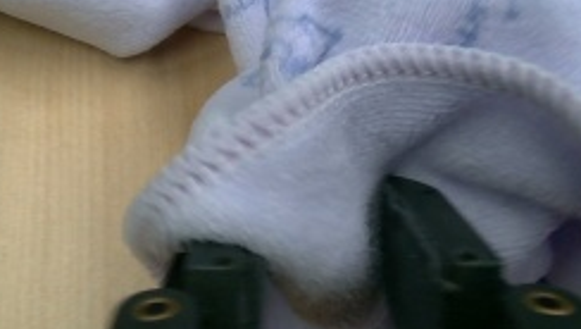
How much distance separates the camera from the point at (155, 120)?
6.6 inches.
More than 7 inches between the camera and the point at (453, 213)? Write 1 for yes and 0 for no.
0
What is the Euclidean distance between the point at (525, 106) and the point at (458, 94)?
0.5 inches.
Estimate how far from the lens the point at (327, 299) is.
3.8 inches.
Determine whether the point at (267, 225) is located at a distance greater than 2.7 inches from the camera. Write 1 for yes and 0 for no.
1
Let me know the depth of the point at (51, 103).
6.5 inches.
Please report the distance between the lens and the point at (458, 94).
3.6 inches.
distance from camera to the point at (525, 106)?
3.5 inches.
